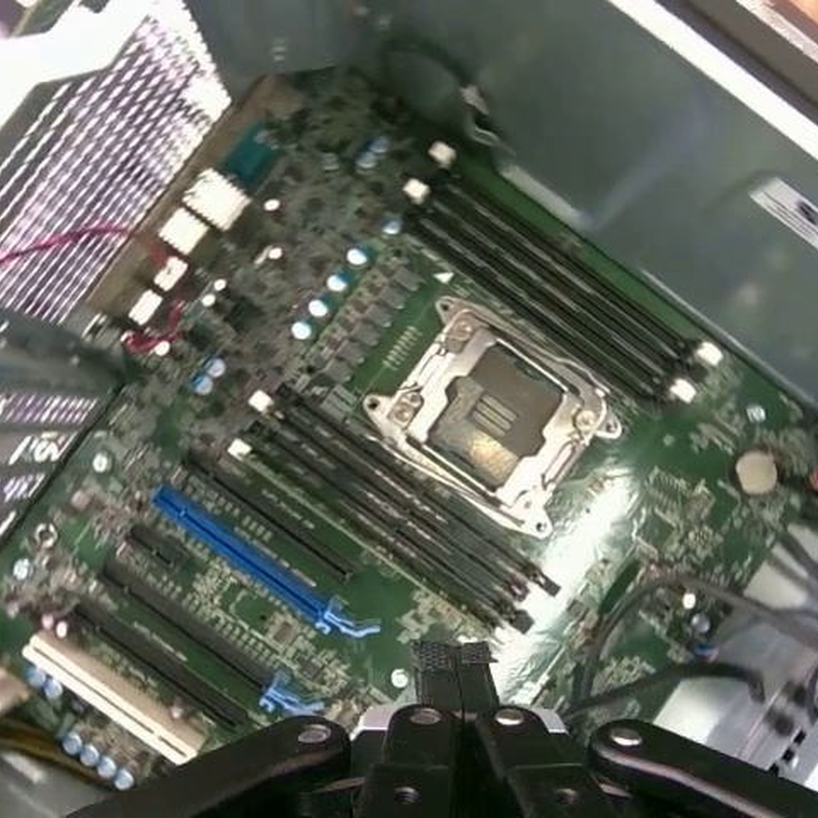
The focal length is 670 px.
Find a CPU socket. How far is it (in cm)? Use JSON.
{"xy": [495, 416], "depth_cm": 30.6}
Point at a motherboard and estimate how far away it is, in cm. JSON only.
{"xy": [404, 418], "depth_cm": 29.9}
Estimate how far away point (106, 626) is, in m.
0.290
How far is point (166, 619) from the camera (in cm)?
29.2
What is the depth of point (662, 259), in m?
0.285
